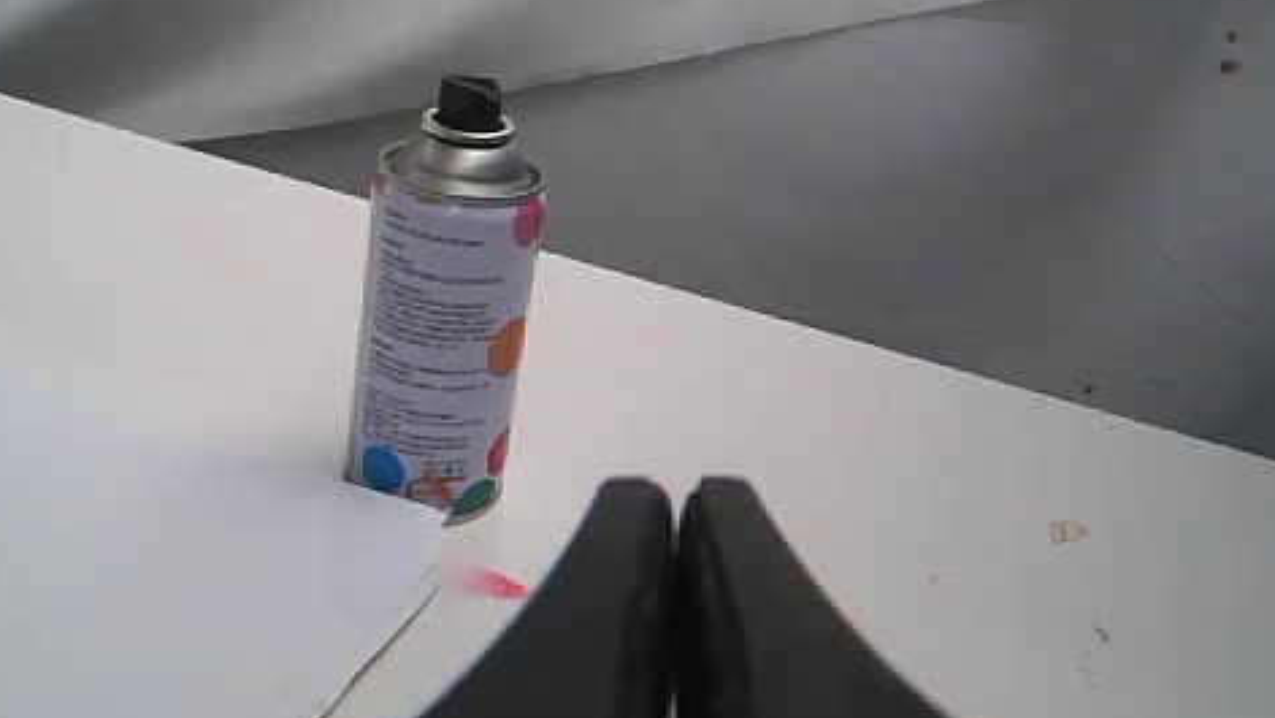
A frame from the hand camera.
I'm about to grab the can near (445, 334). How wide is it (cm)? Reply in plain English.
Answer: That'd be about 5.7 centimetres.
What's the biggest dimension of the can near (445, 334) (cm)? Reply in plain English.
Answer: Roughly 15.6 centimetres.
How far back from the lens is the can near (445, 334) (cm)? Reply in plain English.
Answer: It's about 45.9 centimetres away.
